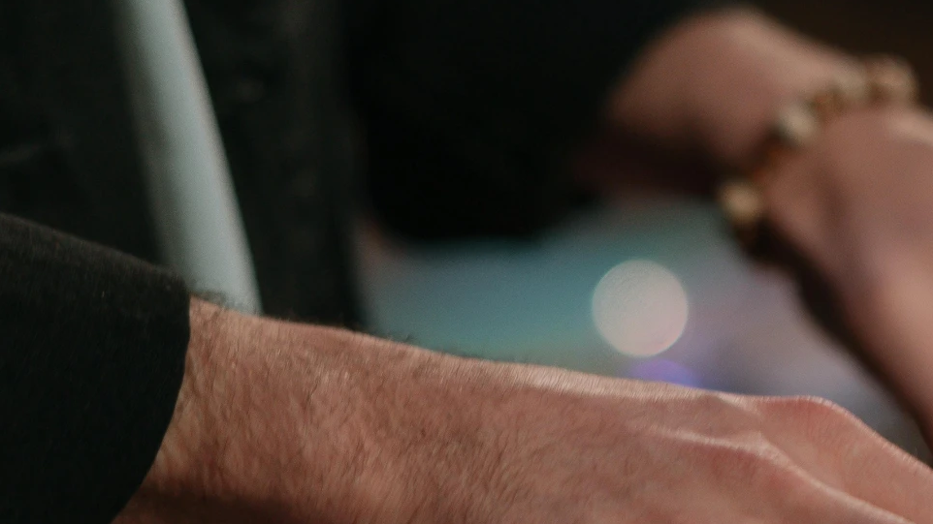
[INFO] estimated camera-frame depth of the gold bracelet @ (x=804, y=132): 81.2 cm
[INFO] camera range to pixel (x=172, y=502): 57.8 cm
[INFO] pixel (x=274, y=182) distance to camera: 78.4 cm
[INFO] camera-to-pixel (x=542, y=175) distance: 90.5 cm
